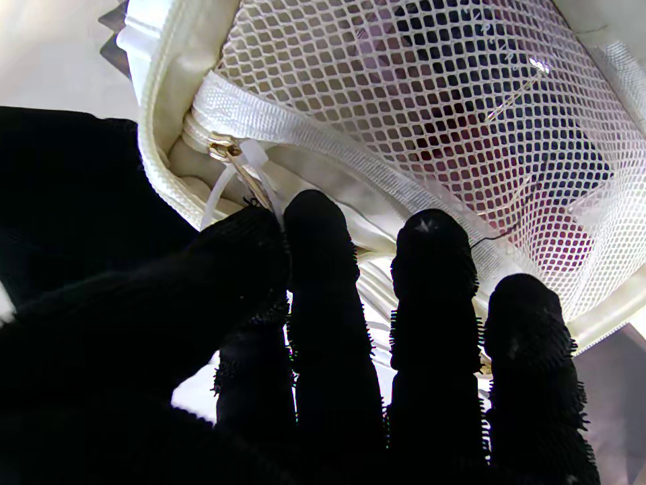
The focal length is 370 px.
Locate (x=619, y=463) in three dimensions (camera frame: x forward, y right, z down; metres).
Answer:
(0.435, 0.388, 0.290)

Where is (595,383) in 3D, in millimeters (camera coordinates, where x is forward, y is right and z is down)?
(449, 362, 187)

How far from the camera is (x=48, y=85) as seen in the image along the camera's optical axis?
70.3cm

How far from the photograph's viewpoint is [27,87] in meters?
0.711

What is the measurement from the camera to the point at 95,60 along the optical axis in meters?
0.691

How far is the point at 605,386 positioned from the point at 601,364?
0.100 feet

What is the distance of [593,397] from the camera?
44.8cm

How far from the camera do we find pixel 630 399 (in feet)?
1.441

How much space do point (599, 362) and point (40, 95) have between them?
3.266ft

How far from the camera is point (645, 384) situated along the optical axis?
43.7 cm

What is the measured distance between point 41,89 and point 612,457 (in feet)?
3.516

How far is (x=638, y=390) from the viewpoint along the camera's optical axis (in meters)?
0.438

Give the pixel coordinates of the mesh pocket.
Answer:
[472, 101]

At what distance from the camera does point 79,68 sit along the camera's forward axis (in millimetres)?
696
